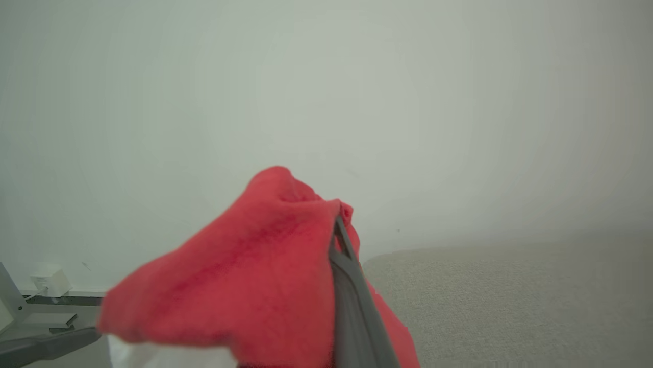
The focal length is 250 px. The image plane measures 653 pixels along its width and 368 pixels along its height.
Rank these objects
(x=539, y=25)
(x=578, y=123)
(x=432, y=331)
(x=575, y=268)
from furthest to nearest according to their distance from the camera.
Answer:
1. (x=578, y=123)
2. (x=539, y=25)
3. (x=575, y=268)
4. (x=432, y=331)

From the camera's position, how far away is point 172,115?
0.623 metres

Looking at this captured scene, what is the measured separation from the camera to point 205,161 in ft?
2.183

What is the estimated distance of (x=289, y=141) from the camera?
2.091 feet

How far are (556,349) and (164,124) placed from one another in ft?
2.772

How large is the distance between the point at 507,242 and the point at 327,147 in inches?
23.46

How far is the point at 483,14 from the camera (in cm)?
51.5

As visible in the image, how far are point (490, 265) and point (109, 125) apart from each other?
0.924m

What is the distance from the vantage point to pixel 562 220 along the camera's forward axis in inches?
26.98

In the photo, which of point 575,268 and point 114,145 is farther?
point 114,145

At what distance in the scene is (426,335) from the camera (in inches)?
11.89

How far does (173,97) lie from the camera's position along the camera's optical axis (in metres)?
0.607

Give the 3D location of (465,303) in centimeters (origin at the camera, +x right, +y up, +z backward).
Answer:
(18.7, -13.5, -32.8)

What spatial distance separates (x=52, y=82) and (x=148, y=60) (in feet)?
0.950

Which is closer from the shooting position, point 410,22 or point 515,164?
point 410,22

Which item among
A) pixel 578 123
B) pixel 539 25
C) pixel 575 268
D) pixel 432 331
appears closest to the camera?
pixel 432 331

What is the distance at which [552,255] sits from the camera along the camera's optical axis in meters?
0.389

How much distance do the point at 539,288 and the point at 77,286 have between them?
131.6cm

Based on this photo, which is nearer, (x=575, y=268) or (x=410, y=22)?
(x=575, y=268)

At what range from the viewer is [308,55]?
56.3cm

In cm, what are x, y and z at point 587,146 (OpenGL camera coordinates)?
(67.4, 14.5, -60.5)

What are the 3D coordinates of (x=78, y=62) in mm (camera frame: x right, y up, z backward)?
(-616, 351, -580)

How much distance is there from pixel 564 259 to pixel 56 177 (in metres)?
1.233
